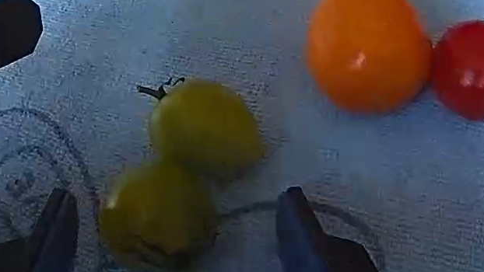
Query: Quick check: the green tomato at (159, 214) wider than 17 millimeters? (Y/N)
Result: Y
Query: distance the green tomato at (159, 214) and the orange at (370, 50)
Give it in mm.
Result: about 69 millimeters
Query: So how far away from us is the green tomato at (159, 214) in this picture, in mm?
Result: about 112 millimeters
Query: Say the depth of the small red tomato at (478, 64). Give it in mm.
Result: about 111 millimeters
